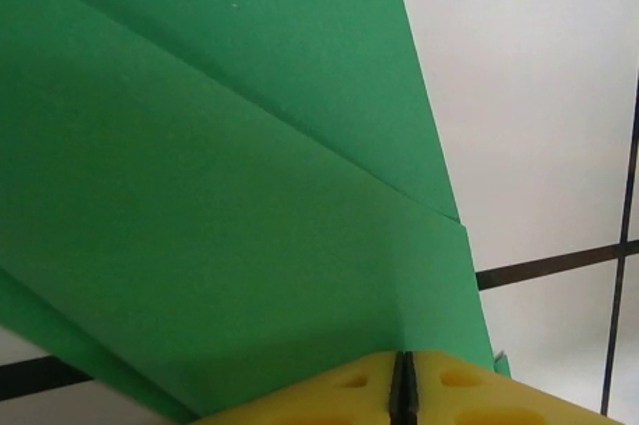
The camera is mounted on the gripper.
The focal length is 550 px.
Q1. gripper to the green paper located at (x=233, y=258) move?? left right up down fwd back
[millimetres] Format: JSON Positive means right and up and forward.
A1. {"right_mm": -23, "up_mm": 31, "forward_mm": -9}

